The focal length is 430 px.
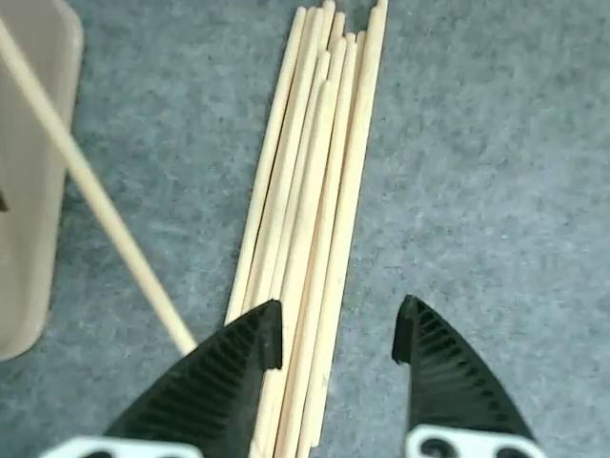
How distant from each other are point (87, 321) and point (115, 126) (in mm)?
78

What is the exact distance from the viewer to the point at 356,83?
0.618 feet

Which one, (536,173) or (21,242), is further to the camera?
(536,173)

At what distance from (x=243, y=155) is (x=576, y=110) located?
15.5 cm

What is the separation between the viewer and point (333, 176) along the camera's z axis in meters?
0.18

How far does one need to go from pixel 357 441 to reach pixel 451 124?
0.14 m

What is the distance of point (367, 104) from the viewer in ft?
0.61

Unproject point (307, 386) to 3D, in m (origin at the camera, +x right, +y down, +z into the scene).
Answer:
(-0.003, 0.065, 0.179)

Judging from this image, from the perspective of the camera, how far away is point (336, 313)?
0.18 metres

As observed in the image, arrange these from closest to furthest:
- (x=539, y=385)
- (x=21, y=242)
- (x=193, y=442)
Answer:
(x=193, y=442)
(x=21, y=242)
(x=539, y=385)

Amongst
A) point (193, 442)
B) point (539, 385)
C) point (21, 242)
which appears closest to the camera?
point (193, 442)

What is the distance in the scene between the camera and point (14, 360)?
16.5cm

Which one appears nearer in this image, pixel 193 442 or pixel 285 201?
pixel 193 442

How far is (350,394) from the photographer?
181mm

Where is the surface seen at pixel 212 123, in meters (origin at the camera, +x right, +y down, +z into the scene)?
(-0.043, -0.044, 0.179)

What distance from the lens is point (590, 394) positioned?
19.6 cm

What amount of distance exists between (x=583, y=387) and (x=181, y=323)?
180mm

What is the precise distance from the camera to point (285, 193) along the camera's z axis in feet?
0.59

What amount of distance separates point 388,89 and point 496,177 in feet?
0.21

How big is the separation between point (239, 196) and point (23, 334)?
0.10 meters

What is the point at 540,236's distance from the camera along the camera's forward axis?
0.642 feet

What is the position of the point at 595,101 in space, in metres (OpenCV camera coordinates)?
(0.132, -0.060, 0.203)
